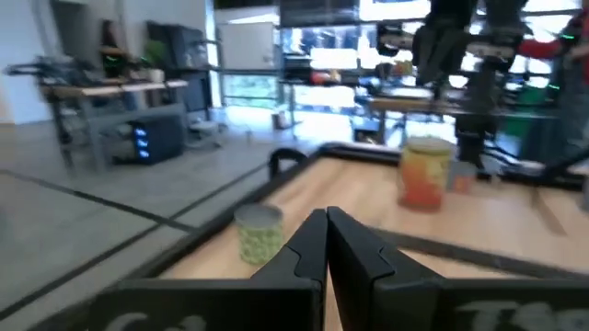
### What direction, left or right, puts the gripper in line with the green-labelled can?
Hmm, left.

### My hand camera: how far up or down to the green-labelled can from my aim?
Estimate: 15 cm down.

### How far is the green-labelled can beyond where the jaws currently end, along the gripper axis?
Estimated 23 cm.

